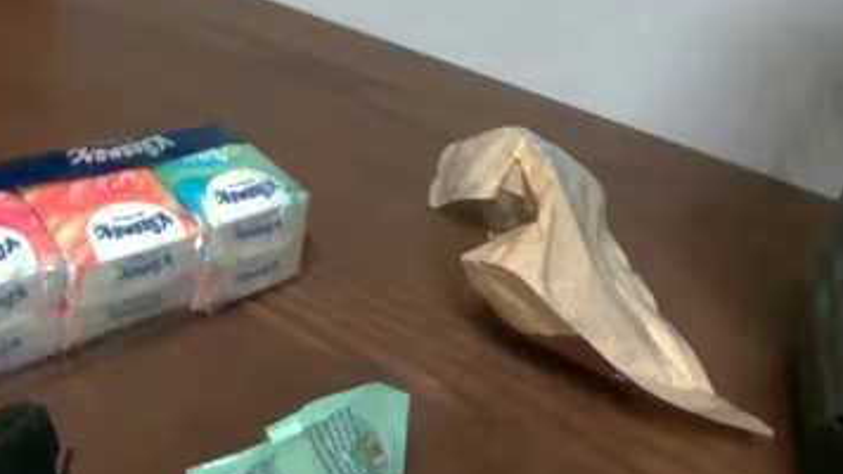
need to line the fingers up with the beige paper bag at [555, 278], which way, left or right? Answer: right
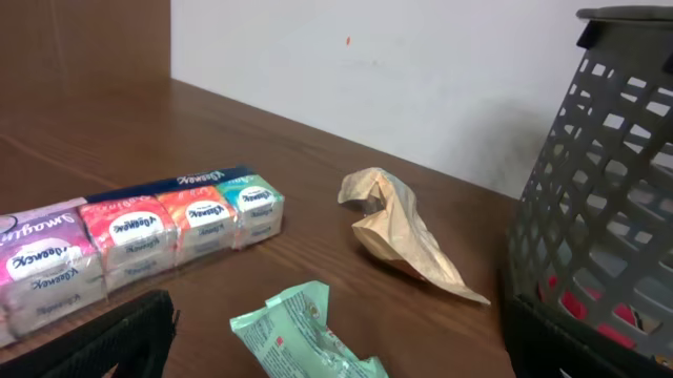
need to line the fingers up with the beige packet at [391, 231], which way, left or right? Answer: right
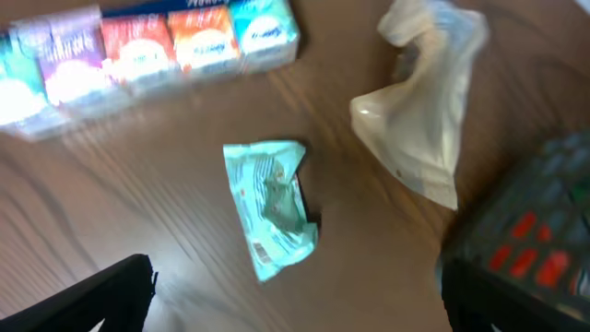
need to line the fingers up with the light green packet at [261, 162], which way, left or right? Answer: left
